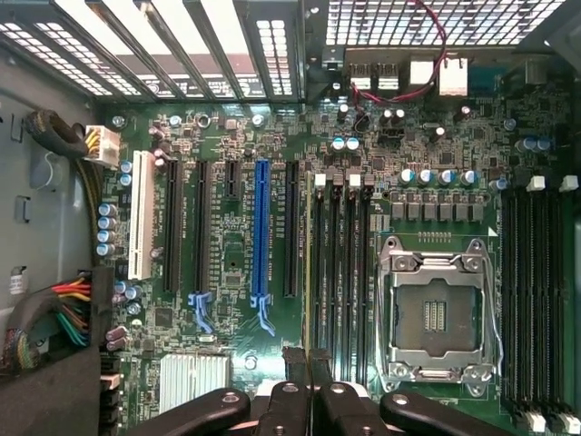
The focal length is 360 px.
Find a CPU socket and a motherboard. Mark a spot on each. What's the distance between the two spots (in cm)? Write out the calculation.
CPU socket: pixel (437, 333), depth ≈ 23.2 cm
Motherboard: pixel (336, 226), depth ≈ 24.0 cm
Gap in the image plane ≈ 9.6 cm
Depth gap = 24.0 - 23.2 = 0.8 cm
Distance = √(gap in the image plane² + depth gap²) = √(9.6² + 0.8²) = 9.6 cm
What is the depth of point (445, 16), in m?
0.179
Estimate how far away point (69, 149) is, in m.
0.200
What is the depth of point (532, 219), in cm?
23.2
